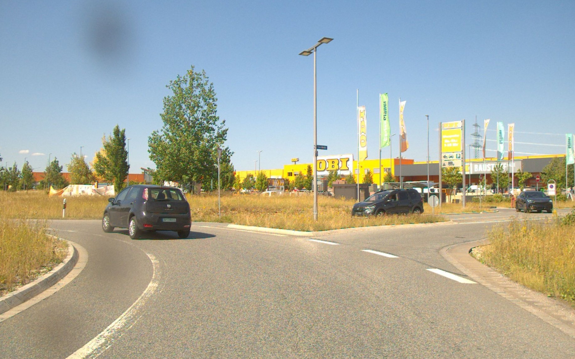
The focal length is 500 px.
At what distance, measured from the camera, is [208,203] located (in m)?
30.3

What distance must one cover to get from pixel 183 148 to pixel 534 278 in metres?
37.4

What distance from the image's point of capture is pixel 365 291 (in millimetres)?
7238

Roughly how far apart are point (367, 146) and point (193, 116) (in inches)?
571

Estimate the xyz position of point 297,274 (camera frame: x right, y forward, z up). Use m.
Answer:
(0.17, 8.49, -1.53)

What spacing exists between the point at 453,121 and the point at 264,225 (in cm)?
2897

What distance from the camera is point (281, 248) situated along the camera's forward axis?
1209 centimetres

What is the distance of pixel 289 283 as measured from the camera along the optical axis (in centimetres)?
793

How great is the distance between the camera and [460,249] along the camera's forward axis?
12.6 metres

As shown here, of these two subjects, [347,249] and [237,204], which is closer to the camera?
[347,249]

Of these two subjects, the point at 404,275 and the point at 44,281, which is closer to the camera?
the point at 44,281

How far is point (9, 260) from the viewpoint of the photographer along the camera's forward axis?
7.66 metres

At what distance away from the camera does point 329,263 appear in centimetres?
957

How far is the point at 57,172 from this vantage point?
64.4 meters

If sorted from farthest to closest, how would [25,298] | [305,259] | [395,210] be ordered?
[395,210]
[305,259]
[25,298]

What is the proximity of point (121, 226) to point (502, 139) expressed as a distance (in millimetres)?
55982

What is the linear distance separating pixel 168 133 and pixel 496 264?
35.3 metres

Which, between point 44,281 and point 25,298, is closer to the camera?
point 25,298

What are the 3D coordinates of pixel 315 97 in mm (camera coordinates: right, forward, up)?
(1148, 20228, 3147)

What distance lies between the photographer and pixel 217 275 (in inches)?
325

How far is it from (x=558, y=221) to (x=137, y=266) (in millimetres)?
14329

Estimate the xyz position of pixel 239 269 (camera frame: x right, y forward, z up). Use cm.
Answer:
(-85, 886, -152)

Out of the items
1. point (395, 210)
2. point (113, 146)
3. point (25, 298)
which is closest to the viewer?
point (25, 298)
